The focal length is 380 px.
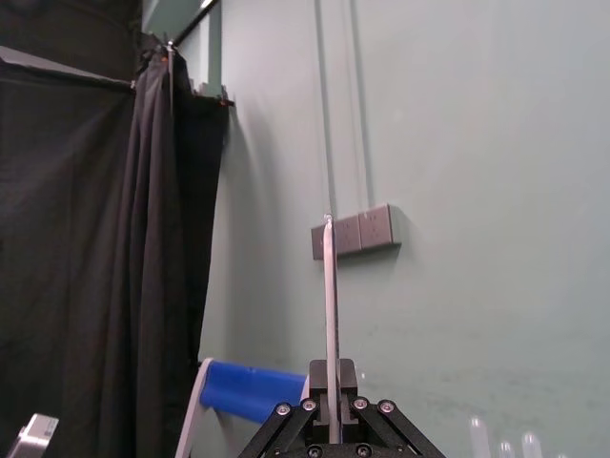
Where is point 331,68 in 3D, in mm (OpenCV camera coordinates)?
(64, -475, 1065)

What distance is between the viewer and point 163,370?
962 mm

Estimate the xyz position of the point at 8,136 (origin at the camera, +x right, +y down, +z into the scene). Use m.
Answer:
(-0.919, -0.300, 1.136)

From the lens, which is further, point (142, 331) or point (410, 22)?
point (142, 331)

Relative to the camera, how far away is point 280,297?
1.163 m

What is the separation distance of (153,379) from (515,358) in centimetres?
82.1

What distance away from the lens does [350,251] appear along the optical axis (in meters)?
0.901

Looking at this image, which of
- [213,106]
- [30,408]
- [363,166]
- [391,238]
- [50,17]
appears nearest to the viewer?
[391,238]

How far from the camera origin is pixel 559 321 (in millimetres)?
588

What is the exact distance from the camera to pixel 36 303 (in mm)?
1092

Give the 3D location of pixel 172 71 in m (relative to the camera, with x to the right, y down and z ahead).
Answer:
(-0.439, -0.527, 1.198)

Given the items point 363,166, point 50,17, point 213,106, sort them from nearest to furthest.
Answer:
point 363,166
point 213,106
point 50,17

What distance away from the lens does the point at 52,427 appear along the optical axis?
0.369m

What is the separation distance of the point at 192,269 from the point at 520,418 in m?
1.043

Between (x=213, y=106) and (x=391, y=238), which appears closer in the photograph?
(x=391, y=238)

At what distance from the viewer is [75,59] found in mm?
2534

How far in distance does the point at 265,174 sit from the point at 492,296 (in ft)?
2.751

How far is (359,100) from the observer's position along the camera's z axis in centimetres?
96.7

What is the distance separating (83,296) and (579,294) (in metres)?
1.249

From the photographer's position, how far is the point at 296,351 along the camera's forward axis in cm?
107.9

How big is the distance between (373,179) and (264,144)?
53.1 cm

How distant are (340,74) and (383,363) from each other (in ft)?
2.490

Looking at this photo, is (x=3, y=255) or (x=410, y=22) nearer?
(x=410, y=22)
